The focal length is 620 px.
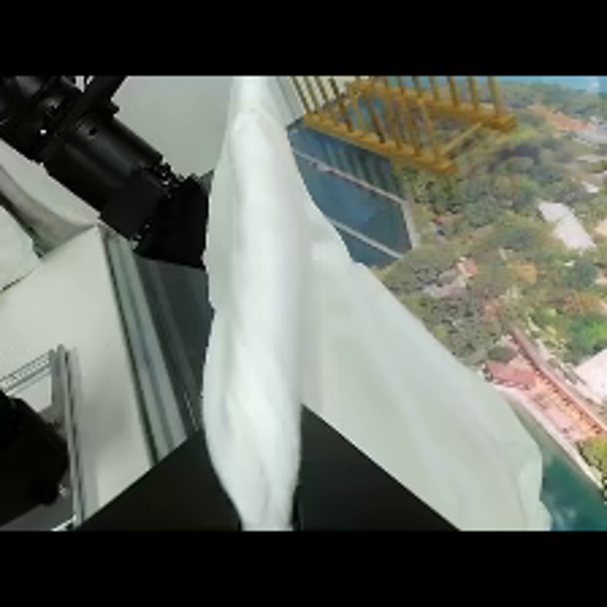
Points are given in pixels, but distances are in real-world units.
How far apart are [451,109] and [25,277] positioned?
816 mm

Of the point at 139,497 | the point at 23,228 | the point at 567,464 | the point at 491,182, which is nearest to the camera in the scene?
the point at 139,497

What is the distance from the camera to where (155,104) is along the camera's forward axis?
1.169 metres

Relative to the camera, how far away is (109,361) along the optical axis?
849 mm

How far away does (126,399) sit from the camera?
769 mm

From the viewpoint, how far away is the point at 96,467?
0.705m

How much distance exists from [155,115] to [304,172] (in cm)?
33.9

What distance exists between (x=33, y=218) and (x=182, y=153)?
1.080 feet

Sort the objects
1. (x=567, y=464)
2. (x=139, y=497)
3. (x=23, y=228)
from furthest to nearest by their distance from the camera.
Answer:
1. (x=23, y=228)
2. (x=567, y=464)
3. (x=139, y=497)

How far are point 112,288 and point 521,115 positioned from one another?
659mm

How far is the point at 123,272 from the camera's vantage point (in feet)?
3.367

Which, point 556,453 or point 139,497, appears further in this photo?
point 556,453

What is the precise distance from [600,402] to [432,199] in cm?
40.4

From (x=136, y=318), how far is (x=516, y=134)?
58.2cm

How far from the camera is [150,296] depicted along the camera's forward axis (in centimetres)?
92.8

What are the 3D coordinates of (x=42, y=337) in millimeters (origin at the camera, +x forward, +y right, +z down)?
(985, -351, 2)

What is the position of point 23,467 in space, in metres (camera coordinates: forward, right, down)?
(0.643, -0.248, 0.136)

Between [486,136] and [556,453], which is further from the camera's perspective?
[486,136]

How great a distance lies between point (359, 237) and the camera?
833 millimetres

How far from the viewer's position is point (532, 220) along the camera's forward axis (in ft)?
2.304

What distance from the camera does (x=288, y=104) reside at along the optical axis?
3.982 feet

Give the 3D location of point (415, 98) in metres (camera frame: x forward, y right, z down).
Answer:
(1.026, 0.252, -0.392)
